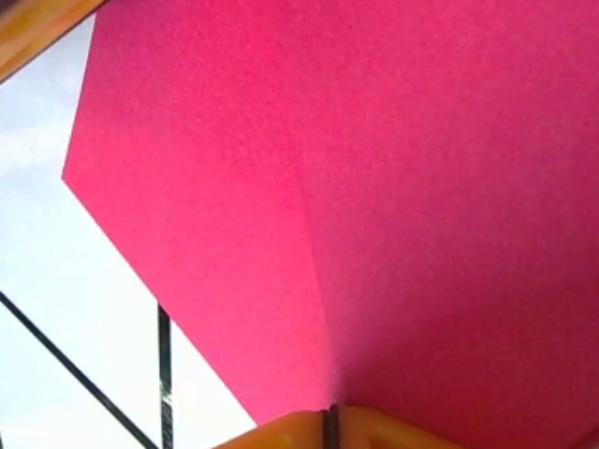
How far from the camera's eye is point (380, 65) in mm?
73

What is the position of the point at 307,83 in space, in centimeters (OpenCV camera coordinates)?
(0.1, -1.7, 8.2)

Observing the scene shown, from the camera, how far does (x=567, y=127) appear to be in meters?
0.060

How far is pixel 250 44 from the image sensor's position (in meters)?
0.087

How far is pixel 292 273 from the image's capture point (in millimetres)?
95

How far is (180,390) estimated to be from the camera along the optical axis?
129 mm

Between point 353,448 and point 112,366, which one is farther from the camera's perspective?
point 112,366

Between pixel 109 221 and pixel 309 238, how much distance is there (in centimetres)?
5.5

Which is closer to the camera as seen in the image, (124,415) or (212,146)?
(212,146)

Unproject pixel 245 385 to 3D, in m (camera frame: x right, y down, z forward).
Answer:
(-0.009, 0.026, 0.111)

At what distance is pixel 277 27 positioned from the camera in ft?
0.271

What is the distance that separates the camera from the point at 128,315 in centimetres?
13.6

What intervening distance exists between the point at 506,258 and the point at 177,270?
6.4 cm

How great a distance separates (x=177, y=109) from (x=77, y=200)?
0.046 meters

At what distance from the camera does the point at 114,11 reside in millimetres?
108

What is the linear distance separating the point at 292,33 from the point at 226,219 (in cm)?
3.2

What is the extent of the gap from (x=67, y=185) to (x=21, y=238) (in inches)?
1.44

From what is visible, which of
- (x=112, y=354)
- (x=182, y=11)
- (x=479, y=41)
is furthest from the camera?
(x=112, y=354)

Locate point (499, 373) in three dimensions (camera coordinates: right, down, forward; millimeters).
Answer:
(22, 16, 74)

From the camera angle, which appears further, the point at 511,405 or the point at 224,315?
the point at 224,315

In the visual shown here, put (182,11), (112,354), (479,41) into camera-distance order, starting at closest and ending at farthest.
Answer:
1. (479,41)
2. (182,11)
3. (112,354)

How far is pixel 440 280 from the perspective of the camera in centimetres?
7.6

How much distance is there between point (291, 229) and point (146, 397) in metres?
0.067
